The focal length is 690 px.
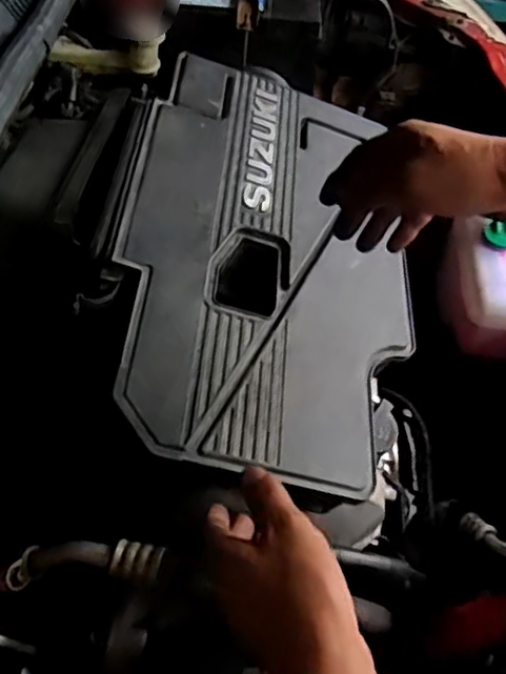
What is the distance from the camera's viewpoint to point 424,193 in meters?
0.427

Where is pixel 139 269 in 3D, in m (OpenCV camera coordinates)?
(-0.093, -0.056, 0.563)

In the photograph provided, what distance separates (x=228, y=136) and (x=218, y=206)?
0.341 feet

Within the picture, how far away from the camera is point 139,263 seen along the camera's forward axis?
566mm

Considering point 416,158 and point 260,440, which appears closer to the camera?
point 416,158

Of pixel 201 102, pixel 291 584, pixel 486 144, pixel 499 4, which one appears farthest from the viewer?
pixel 499 4

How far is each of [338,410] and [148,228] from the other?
222mm

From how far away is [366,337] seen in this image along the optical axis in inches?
24.42

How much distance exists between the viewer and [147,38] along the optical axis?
855 mm

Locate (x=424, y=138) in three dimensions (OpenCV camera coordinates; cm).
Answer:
(11.1, -12.9, 43.4)

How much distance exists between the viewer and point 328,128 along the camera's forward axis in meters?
0.755

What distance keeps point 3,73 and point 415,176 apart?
396 mm

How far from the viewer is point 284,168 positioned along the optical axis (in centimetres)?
69.4

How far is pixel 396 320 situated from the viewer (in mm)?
635

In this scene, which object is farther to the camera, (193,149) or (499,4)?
(499,4)

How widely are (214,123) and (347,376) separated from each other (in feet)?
0.975

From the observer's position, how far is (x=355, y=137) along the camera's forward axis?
768 millimetres

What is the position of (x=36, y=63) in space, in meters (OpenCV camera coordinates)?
(-0.205, -0.258, 0.631)

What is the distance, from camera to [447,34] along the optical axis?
41.33 inches

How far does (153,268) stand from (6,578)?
25.3 centimetres

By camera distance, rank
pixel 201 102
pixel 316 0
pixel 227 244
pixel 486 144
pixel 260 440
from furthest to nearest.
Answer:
pixel 316 0, pixel 201 102, pixel 227 244, pixel 260 440, pixel 486 144

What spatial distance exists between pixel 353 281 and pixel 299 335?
0.084 m

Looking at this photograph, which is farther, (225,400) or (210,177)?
(210,177)
